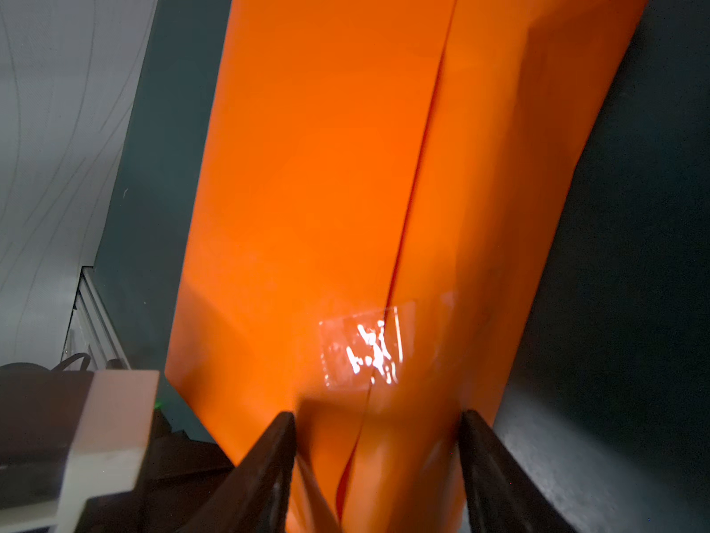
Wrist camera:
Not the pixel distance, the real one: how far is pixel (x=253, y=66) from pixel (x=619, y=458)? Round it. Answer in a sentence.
They're about 8 inches apart.
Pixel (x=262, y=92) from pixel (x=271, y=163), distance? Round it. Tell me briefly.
approx 1 inch
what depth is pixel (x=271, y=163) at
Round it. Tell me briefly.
Around 4 inches.
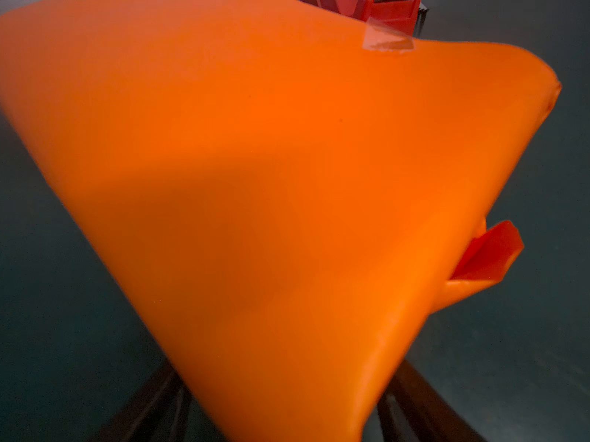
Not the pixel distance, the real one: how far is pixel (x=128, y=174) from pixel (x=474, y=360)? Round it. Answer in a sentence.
They're about 6 inches apart.
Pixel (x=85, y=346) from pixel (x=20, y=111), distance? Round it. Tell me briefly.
approx 4 inches
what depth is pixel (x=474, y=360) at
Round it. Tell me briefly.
Around 5 inches.
